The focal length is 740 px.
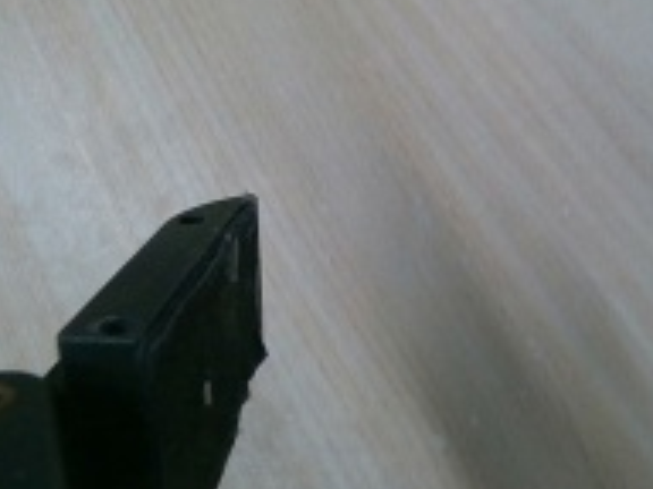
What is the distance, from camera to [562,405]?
0.135 m

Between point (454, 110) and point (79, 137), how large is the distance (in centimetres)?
8.0

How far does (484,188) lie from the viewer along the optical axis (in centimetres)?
14.3

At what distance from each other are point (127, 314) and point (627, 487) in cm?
10.0

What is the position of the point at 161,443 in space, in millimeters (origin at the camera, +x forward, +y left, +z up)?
(72, 15, -18)

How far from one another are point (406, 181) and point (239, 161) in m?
0.035

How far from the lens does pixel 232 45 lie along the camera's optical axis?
0.159m

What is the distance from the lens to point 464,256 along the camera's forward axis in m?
0.143

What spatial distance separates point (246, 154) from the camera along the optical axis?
0.155 m

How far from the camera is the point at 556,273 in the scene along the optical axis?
0.138m

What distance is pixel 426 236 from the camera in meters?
0.145

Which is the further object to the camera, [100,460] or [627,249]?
[627,249]

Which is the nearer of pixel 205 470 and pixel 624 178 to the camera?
pixel 205 470

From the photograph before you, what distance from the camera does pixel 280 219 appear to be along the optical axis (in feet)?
0.497

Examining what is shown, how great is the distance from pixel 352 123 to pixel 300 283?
0.034 meters

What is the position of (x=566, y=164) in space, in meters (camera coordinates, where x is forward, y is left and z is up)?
(0.140, -0.047, 0.016)

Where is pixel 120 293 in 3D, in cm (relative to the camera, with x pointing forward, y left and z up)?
(7.6, 2.0, -0.5)

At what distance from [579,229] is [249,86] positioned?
0.074 m

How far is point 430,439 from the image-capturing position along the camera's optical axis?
0.139 meters

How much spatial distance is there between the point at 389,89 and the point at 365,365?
0.056m

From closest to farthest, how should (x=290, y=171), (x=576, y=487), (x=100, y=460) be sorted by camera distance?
(x=100, y=460) → (x=576, y=487) → (x=290, y=171)

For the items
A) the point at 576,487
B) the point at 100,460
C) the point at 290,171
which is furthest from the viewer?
the point at 290,171

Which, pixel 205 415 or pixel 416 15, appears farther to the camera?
pixel 416 15
